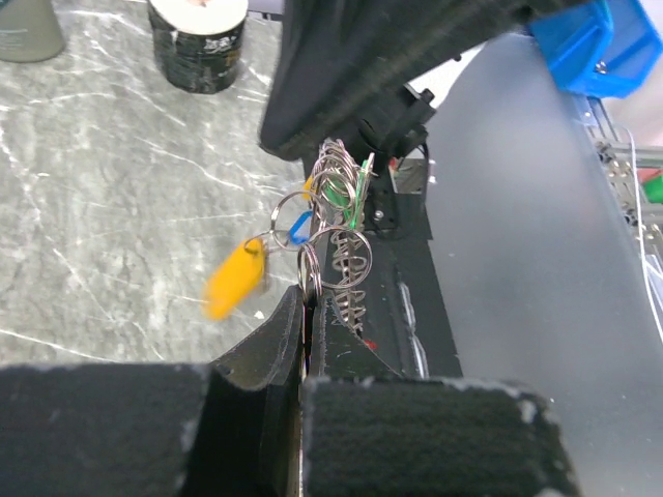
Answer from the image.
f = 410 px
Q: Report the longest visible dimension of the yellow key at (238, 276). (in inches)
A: About 3.5 inches, I think.
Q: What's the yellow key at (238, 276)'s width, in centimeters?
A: Around 4.0 centimeters across.
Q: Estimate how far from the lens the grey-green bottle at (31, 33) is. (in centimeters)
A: It's about 41.9 centimeters away.
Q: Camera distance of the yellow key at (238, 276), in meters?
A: Roughly 0.409 meters from the viewpoint.
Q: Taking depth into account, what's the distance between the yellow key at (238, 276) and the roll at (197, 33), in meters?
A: The distance is about 0.254 meters.
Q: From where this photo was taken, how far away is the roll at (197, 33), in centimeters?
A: Roughly 41.4 centimeters from the viewpoint.
